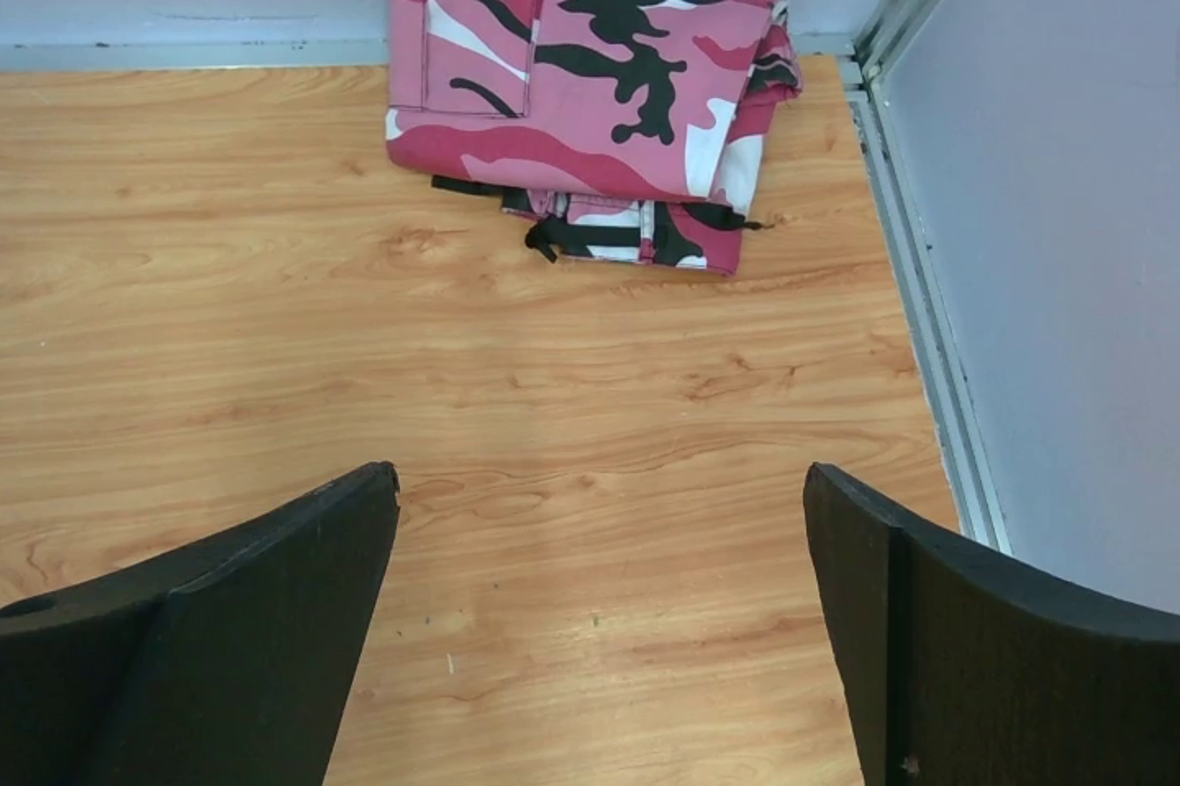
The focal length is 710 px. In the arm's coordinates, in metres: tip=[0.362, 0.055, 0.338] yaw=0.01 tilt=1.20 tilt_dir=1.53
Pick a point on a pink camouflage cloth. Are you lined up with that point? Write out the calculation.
Pink camouflage cloth: pixel (582, 107)
Spot straight below the gripper: (547, 580)
Error right in the picture ≈ 0.008 m
Error up in the picture ≈ 0.297 m
Picture right, in the arm's axes = (cos(yaw), sin(yaw)) = (cos(0.01), sin(0.01)) = (1.000, 0.010)
Picture up, in the arm's axes = (-sin(yaw), cos(yaw)) = (-0.010, 1.000)
Move = error right × picture right + error up × picture up = 0.008 × (1.000, 0.010) + 0.297 × (-0.010, 1.000) = (0.005, 0.297) m
Target = tip + move = (0.362, 0.055) + (0.005, 0.297) = (0.367, 0.352) m
Distance to move = √(0.005² + 0.297²) = 0.297 m
Lined up (within 0.02 m)? 0.297 ≥ 0.02, so no
